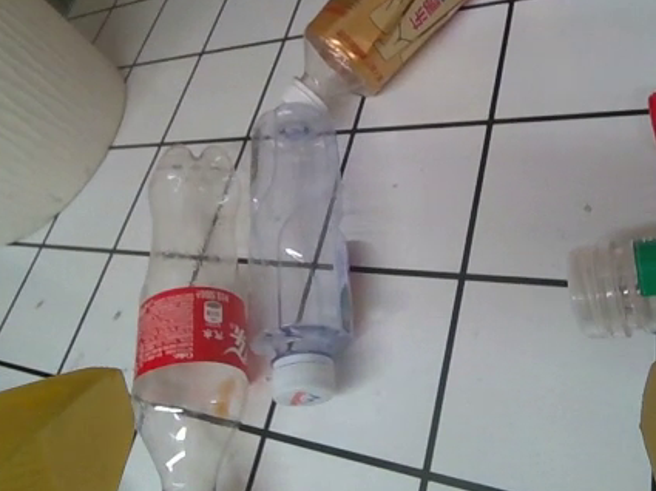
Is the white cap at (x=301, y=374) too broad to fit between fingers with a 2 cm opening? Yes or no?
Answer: yes
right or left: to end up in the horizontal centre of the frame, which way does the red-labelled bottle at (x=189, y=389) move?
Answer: right
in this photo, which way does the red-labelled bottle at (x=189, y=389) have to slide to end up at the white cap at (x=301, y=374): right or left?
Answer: right
